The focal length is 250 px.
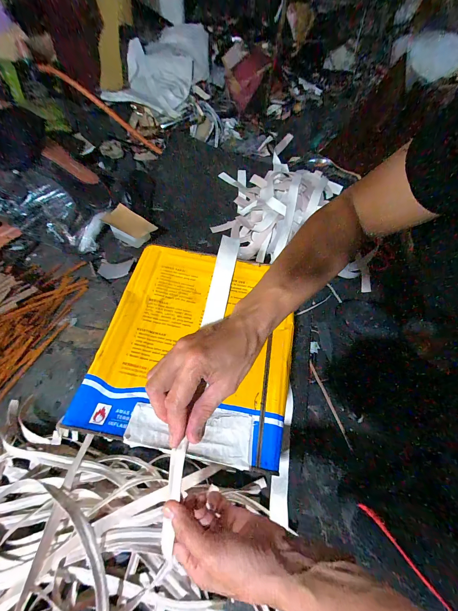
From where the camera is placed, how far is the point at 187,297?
13.60 inches

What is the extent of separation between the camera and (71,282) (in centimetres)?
66.8

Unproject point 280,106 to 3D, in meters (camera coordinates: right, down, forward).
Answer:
(0.214, -0.827, 1.044)

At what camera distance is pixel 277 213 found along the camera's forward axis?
69.8 cm

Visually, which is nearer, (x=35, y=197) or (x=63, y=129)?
(x=35, y=197)

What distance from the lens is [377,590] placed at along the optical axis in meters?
0.216

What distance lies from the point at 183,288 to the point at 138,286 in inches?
2.40

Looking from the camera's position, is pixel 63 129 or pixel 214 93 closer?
pixel 63 129

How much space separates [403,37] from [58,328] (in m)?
1.295

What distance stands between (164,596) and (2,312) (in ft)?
2.031

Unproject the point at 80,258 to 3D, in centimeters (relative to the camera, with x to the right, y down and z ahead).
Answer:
(-42.3, -13.5, 71.5)

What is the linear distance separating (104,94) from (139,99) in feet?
0.419

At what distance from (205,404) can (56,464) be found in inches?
12.52

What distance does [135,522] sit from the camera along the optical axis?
0.331 meters

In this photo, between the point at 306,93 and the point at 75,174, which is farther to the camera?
the point at 306,93

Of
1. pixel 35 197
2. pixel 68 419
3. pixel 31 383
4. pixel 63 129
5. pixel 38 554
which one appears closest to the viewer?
pixel 68 419

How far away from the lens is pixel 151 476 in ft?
1.171

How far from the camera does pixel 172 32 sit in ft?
3.526

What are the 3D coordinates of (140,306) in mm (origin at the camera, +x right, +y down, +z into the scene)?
(-117, 1, 333)

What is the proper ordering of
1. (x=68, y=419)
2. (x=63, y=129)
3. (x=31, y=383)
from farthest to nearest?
(x=63, y=129) → (x=31, y=383) → (x=68, y=419)

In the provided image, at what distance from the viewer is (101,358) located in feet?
0.938

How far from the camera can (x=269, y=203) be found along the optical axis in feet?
2.293

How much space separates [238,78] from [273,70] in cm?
14.3
